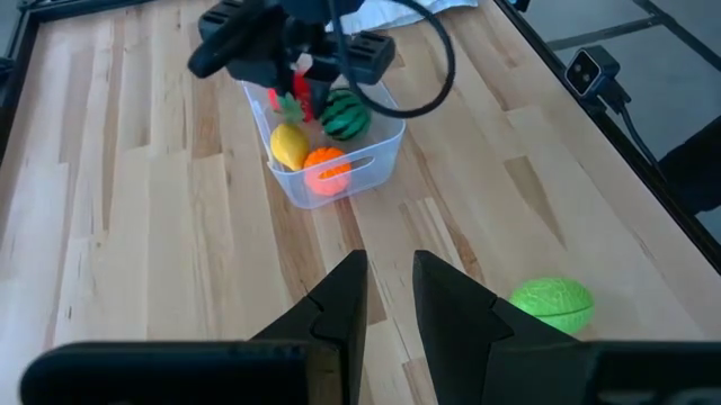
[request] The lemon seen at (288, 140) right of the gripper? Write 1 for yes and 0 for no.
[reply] 0
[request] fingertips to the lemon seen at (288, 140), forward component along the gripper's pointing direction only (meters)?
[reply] 0.295 m
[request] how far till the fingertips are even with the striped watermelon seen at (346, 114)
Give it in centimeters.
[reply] 32.0 cm
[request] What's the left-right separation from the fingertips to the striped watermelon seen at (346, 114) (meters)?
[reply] left by 0.030 m
